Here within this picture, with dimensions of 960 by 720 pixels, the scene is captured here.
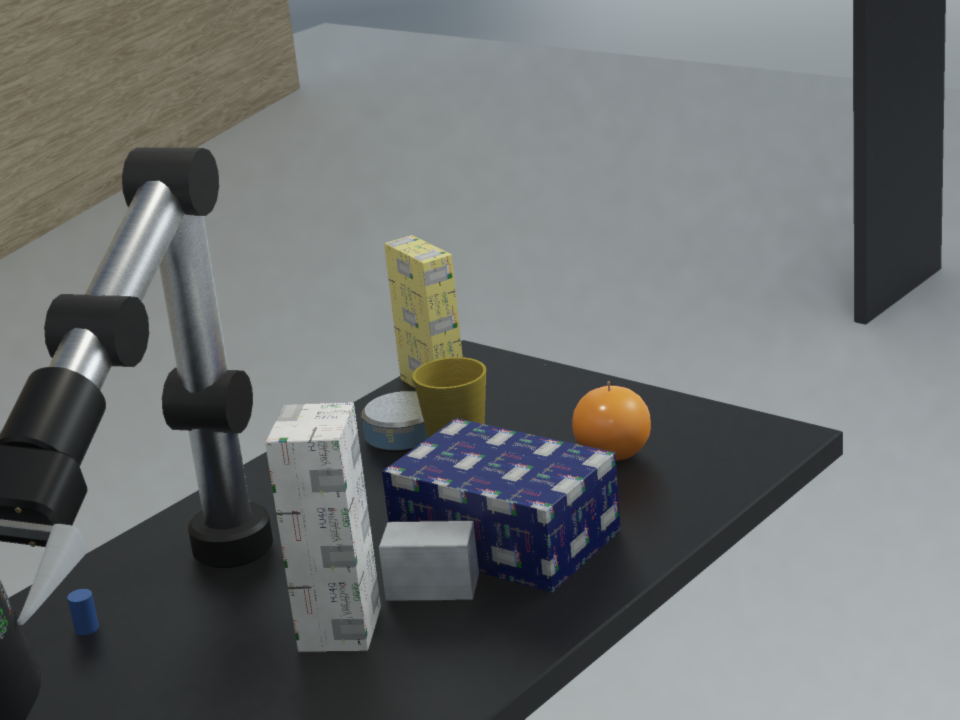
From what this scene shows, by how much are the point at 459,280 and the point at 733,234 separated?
2.638 feet

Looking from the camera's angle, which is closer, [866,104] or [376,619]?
[376,619]

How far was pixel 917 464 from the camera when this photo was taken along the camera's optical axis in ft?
11.97

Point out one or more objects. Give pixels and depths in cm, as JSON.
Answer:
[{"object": "box", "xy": [511, 498], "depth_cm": 156.4}]

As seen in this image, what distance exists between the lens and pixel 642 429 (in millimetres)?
1764

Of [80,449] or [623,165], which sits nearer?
[80,449]

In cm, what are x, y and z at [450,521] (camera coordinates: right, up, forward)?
(-2.7, -14.7, 159.2)

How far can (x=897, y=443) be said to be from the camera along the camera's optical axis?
3.74m

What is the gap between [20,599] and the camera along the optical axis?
1.65 m

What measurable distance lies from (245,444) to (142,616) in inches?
96.04

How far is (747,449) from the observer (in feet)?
5.88

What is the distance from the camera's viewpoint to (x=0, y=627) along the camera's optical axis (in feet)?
4.05

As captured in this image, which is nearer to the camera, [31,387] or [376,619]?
[31,387]

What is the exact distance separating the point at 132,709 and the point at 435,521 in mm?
318

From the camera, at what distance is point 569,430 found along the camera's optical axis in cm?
186.8

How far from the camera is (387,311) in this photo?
15.399 ft

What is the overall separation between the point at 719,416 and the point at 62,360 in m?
0.75

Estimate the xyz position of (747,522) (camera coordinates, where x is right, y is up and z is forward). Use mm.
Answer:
(258, -157, 1686)
